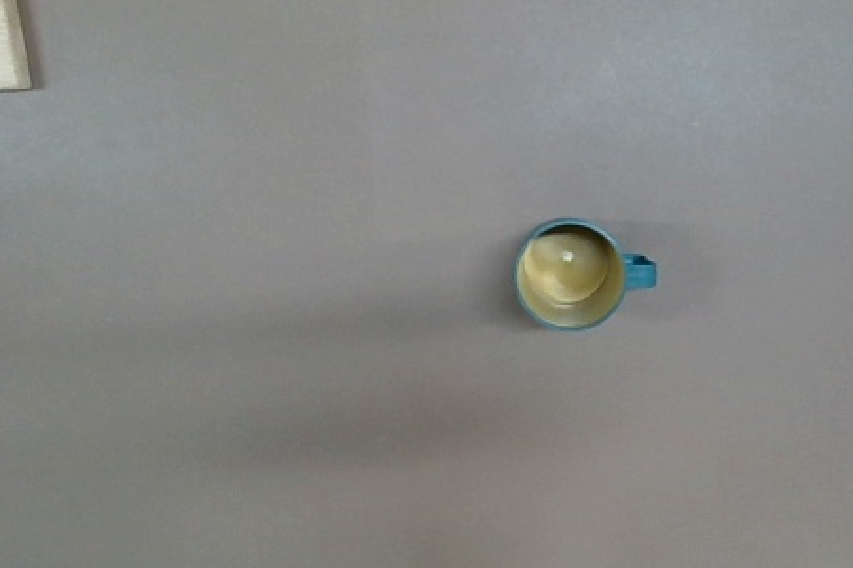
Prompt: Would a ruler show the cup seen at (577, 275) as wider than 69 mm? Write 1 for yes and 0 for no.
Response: 1

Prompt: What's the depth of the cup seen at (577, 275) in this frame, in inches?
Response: 24.7 in

